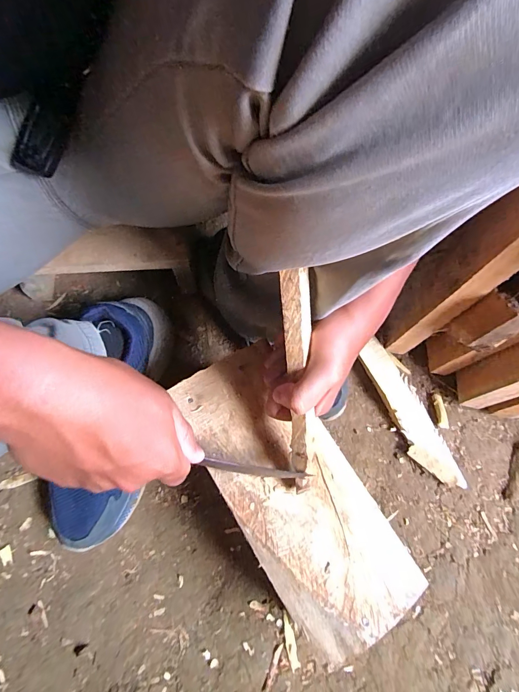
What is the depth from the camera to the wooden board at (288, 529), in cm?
33.9
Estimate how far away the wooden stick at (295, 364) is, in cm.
29.3
